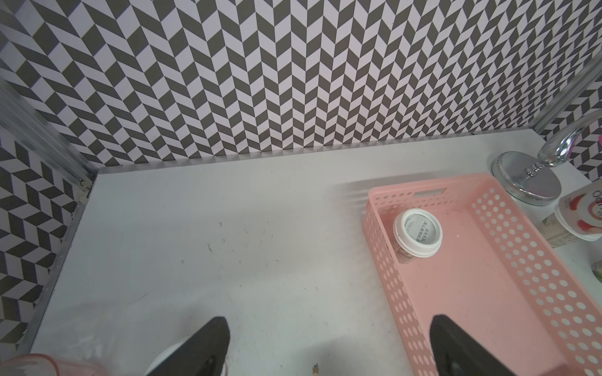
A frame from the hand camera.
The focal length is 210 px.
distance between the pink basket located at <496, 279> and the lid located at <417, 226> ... 19 centimeters
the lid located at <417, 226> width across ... 7 centimeters
